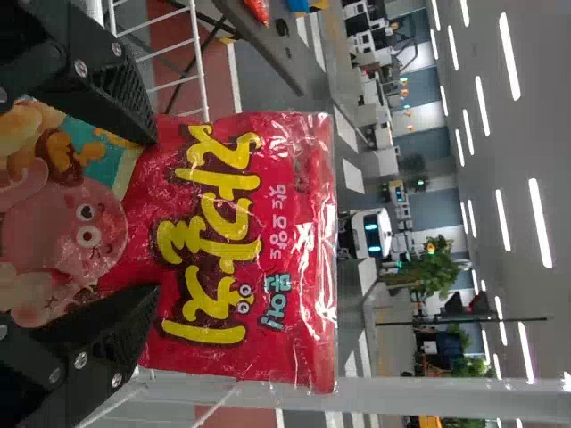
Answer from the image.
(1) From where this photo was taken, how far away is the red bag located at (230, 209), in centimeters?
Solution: 17.6
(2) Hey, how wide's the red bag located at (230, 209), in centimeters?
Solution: 11.2
